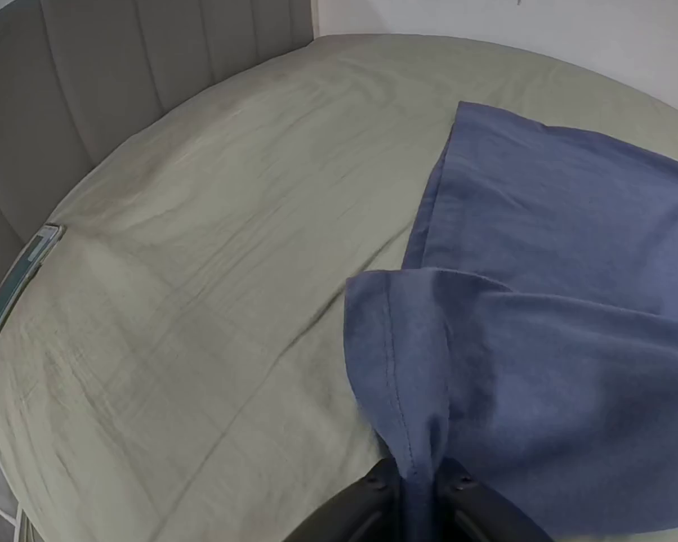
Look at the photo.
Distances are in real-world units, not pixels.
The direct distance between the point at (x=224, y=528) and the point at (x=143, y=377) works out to 0.088 m.
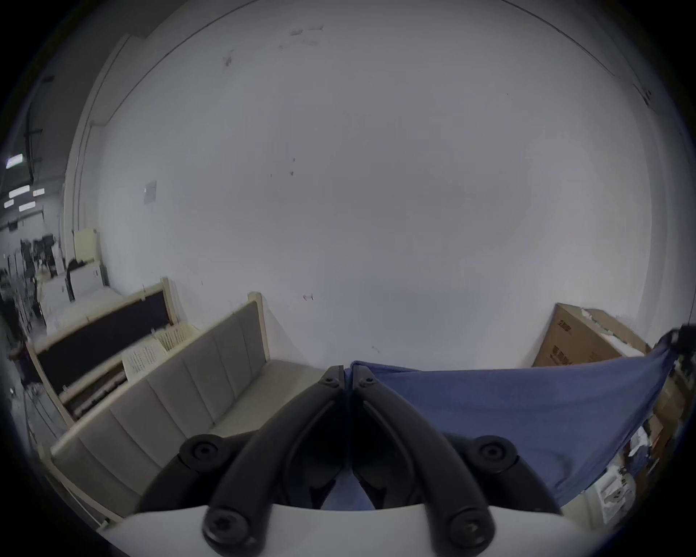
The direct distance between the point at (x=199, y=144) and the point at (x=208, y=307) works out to 0.992 m.
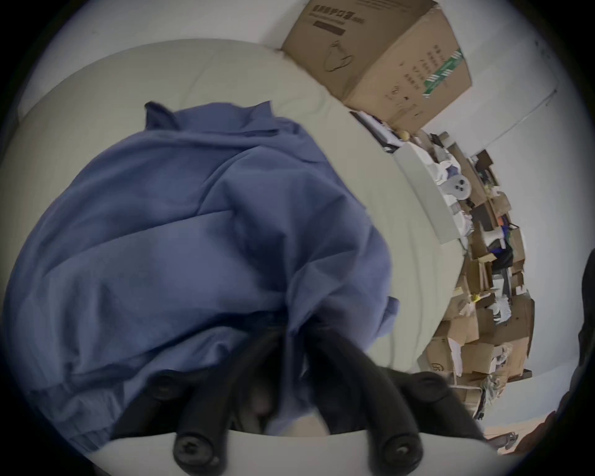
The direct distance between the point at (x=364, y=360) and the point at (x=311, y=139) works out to 0.254 m.
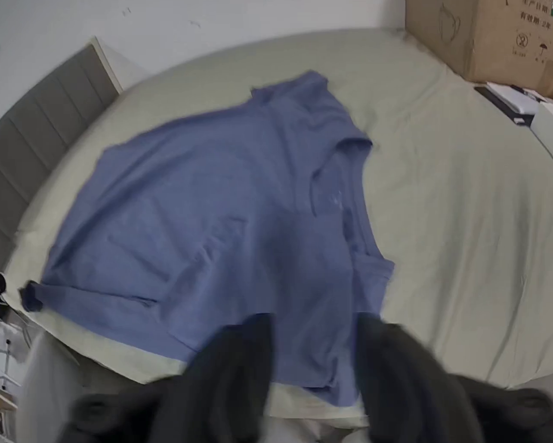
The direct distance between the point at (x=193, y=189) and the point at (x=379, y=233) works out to 0.277 m.
